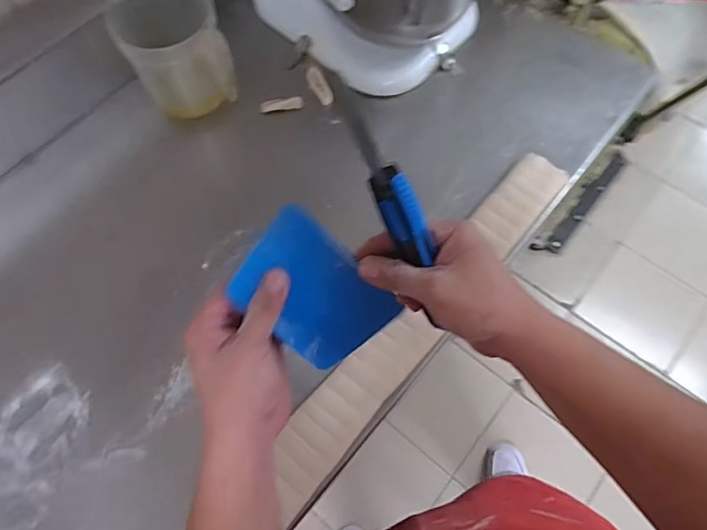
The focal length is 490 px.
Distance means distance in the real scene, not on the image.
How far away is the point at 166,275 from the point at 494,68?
2.118ft

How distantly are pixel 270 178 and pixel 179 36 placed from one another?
0.30 metres

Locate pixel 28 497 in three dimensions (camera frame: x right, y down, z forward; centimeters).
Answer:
(-37.1, 26.6, 55.8)

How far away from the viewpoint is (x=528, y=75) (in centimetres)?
82.3

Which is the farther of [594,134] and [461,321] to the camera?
[594,134]

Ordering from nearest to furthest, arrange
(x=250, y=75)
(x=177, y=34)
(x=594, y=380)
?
(x=594, y=380) < (x=177, y=34) < (x=250, y=75)

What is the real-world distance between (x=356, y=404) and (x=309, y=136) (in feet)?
1.42

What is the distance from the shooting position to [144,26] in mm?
672

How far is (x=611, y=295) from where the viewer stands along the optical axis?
1.52m

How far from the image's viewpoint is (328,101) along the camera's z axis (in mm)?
784

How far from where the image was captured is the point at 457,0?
73.8cm

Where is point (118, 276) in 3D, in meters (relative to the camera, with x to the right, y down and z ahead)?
(-0.363, 0.017, 0.757)

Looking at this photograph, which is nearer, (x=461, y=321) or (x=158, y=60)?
(x=461, y=321)

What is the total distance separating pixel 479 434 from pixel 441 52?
1.02 metres

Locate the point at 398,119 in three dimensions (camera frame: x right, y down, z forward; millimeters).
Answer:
(71, -230, 780)

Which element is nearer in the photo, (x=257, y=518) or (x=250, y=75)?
(x=257, y=518)

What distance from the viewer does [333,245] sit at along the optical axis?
389mm

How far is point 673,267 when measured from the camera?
5.335ft

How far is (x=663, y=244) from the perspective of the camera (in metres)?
1.64

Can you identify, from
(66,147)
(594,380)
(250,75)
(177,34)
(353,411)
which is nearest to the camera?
(594,380)

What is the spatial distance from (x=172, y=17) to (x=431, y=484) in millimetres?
1230

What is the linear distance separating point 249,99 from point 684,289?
4.587 ft

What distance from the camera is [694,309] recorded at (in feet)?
4.91
